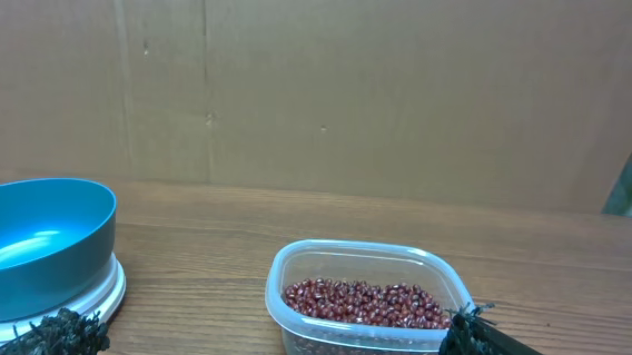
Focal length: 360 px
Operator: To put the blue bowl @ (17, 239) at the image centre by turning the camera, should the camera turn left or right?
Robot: Left.
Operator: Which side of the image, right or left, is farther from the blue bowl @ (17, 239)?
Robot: Right.
